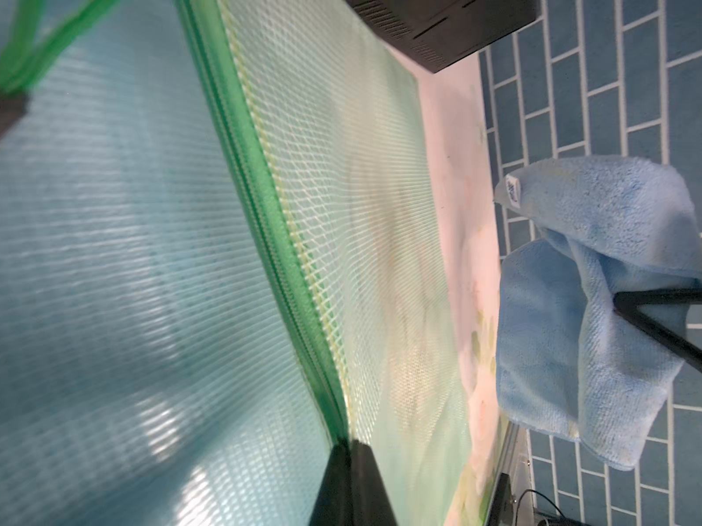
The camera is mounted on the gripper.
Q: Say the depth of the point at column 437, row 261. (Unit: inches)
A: The point at column 437, row 261 sits about 10.6 in away.
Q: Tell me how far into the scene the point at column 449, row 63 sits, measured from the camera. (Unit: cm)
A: It's roughly 27.3 cm from the lens.
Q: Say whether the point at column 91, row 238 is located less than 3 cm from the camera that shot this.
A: Nope.
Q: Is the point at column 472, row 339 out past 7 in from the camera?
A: Yep.
